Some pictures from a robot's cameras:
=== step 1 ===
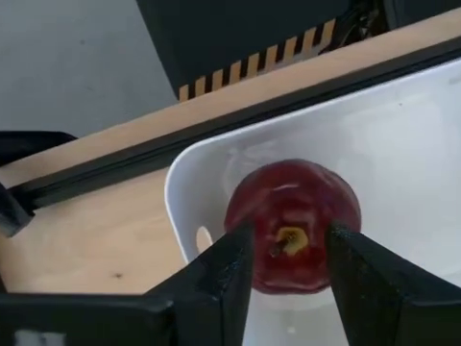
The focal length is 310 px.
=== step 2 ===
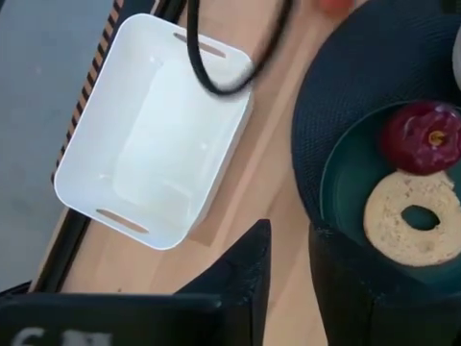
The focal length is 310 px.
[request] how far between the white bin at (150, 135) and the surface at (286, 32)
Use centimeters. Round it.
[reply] Best guess: 20cm.
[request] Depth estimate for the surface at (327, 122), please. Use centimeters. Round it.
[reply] The depth is 34cm.
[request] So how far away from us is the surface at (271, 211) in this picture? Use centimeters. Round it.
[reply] The camera is 35cm from the surface at (271, 211).
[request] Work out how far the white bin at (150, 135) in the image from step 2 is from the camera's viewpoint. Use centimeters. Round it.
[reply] Close to 37cm.
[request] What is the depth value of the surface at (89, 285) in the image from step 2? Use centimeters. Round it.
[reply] It's 38cm away.
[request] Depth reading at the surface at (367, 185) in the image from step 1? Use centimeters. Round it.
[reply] The camera is 20cm from the surface at (367, 185) in the image from step 1.
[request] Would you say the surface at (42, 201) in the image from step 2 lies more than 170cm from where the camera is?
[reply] Nope.
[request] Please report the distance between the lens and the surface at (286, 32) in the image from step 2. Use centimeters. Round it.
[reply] 36cm, roughly.
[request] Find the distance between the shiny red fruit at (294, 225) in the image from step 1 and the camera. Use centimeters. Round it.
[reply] Maybe 13cm.
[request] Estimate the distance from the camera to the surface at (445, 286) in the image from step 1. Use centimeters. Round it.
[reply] Estimated at 6cm.
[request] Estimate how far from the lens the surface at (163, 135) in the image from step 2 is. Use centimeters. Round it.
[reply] Close to 37cm.
